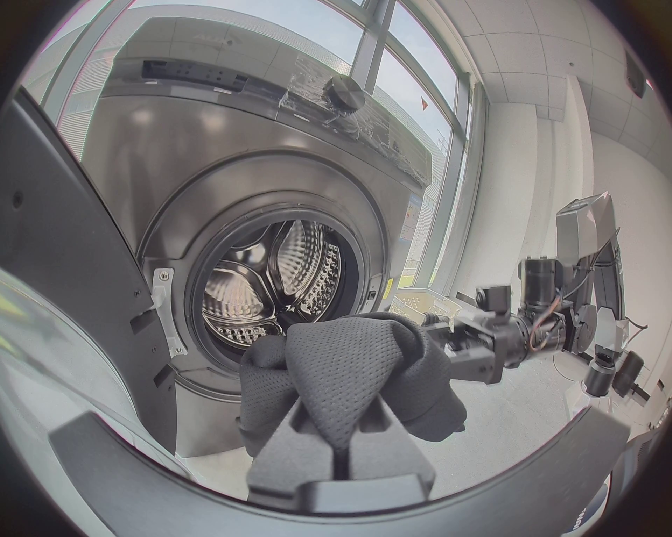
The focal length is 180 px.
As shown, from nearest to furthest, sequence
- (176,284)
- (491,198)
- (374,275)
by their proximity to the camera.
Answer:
(176,284), (374,275), (491,198)

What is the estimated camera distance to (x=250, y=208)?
200 mm

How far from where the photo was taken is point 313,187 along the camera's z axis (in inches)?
9.39

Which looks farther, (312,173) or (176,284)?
(312,173)

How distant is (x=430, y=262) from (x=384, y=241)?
72.51 inches

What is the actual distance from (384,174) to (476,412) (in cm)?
101.4

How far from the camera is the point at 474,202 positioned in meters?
1.809

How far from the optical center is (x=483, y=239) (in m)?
1.800

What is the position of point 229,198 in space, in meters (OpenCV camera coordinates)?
(-0.120, -0.080, 0.181)

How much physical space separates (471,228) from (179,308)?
8.500ft

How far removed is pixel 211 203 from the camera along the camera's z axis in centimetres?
17.1

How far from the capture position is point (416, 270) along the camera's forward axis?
203.9 centimetres

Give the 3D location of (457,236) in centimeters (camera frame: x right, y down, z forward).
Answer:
(143.0, -37.7, 186.7)

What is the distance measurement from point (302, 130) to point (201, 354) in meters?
0.336

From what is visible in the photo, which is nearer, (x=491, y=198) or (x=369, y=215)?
(x=369, y=215)

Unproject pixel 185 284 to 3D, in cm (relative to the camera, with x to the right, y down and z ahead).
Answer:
(-17.9, 1.9, 18.0)

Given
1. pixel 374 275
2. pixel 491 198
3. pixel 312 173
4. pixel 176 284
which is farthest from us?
pixel 491 198

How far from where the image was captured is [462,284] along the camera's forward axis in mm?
2014

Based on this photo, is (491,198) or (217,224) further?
(491,198)

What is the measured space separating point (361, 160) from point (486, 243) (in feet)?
7.650

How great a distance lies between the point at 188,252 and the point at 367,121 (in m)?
0.305

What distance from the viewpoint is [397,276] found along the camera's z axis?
443mm

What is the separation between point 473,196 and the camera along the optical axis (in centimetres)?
177.4
